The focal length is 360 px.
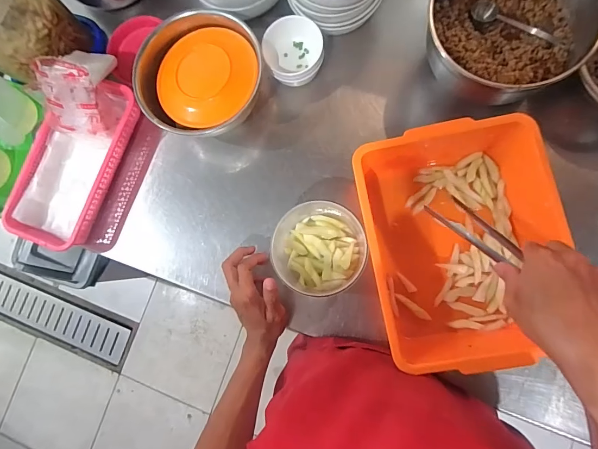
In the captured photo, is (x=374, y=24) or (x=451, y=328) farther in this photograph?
(x=374, y=24)

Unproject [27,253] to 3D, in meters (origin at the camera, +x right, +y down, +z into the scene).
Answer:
(-0.759, 0.079, 1.008)

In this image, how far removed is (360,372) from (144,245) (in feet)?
1.328

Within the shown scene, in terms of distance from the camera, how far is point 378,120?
1.927 feet

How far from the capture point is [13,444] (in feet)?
4.586

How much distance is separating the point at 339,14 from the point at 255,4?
13.4 centimetres

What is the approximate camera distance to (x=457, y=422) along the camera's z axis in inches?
13.04

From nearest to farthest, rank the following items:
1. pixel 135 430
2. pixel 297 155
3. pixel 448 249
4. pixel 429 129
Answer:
pixel 429 129 → pixel 448 249 → pixel 297 155 → pixel 135 430

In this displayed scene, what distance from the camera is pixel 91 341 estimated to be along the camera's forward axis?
1447mm

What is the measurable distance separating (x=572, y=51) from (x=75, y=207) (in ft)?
2.586

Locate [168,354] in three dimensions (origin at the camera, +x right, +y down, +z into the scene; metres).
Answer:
(-0.497, 0.492, 1.375)

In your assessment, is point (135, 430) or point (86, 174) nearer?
point (86, 174)

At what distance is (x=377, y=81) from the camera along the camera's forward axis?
650 mm

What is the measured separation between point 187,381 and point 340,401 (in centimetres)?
120.2

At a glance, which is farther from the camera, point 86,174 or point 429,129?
point 86,174

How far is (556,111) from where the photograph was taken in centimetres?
58.9

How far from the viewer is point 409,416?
0.321 metres

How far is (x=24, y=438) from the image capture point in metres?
1.399

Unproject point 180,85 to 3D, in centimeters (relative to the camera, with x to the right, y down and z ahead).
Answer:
(-18.1, -21.1, 55.0)

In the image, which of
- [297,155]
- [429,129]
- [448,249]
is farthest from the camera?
[297,155]

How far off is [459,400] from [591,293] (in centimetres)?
18.5

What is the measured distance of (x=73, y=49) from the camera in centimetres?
59.6

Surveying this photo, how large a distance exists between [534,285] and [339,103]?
0.401 m
